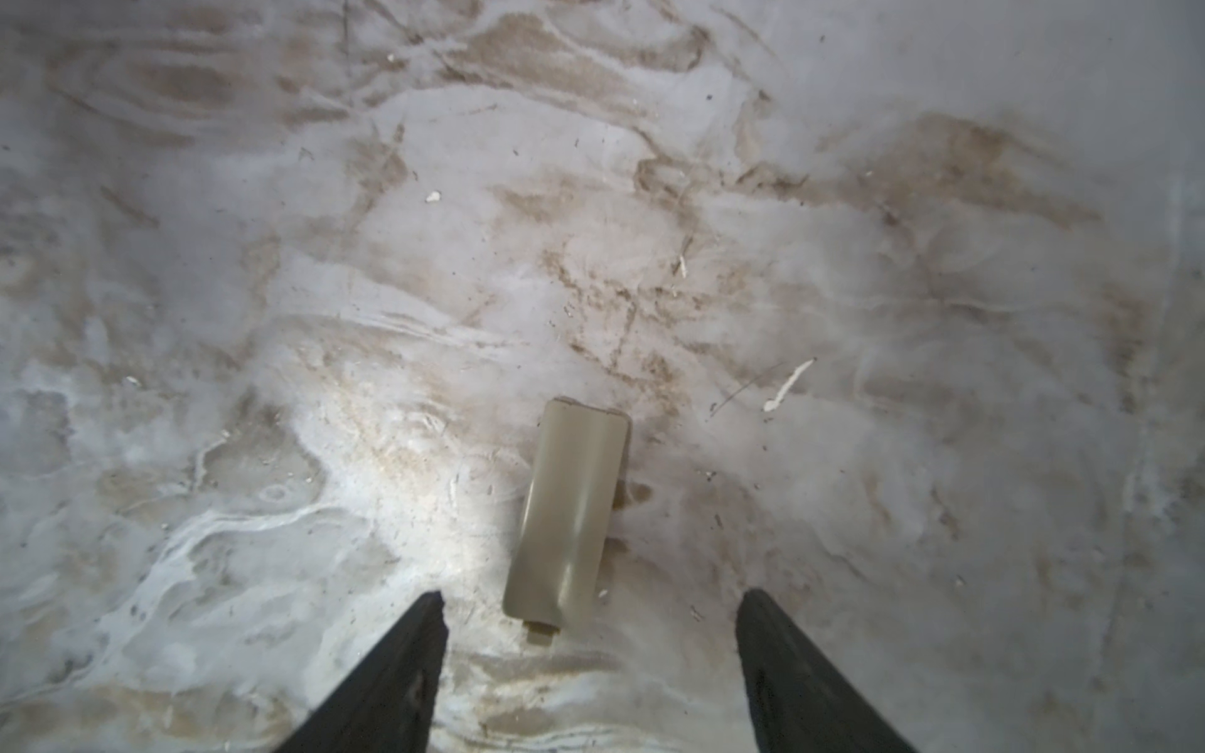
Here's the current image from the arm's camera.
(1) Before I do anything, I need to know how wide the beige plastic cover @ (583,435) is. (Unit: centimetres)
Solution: 2.4
